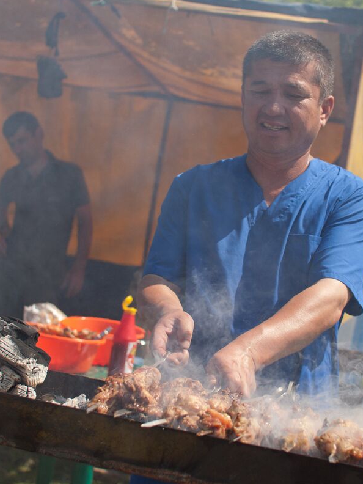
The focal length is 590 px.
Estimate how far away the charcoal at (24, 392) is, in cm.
206.6
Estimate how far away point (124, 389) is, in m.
1.936
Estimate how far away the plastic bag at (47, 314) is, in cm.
396.5
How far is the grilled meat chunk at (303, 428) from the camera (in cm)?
185.4
